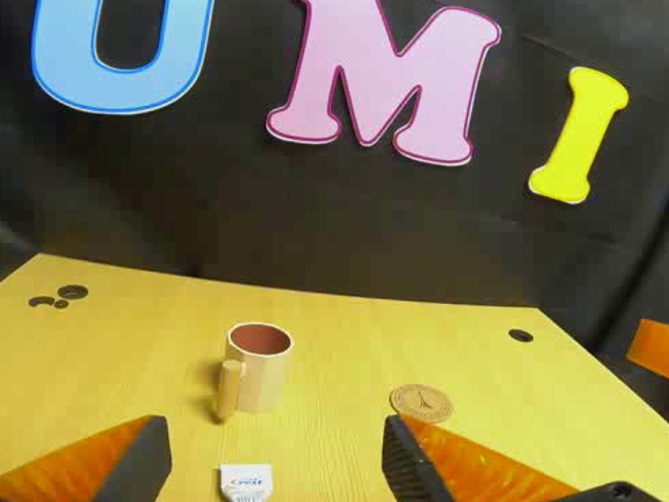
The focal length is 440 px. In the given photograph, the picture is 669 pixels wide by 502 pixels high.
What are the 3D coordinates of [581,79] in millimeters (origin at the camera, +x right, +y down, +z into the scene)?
(436, -322, 607)

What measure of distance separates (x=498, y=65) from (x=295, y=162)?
371 mm

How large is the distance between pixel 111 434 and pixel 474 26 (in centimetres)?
70.0

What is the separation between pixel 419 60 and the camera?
58.2 centimetres

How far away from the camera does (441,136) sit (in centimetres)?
64.1

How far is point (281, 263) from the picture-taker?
732mm

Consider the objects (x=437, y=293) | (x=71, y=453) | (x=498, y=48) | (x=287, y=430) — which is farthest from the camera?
(x=437, y=293)

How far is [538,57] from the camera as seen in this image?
23.12 inches

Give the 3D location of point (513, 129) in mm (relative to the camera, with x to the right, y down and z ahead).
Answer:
(299, -219, 645)

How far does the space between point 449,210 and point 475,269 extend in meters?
0.147

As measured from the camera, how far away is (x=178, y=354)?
1.698 ft

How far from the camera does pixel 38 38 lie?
478 mm

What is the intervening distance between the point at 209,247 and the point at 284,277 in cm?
14.2

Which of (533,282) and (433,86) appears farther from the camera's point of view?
(533,282)

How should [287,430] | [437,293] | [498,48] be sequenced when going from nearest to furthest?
1. [287,430]
2. [498,48]
3. [437,293]

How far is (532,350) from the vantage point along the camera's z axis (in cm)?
70.6

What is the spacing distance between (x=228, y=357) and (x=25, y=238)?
20.45 inches

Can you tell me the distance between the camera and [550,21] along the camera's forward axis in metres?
0.553

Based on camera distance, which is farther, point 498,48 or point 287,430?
point 498,48

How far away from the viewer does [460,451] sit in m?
0.123

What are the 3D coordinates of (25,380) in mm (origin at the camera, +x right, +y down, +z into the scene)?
(-341, 174, 378)

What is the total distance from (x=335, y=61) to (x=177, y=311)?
48.2 centimetres

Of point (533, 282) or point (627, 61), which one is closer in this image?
point (627, 61)
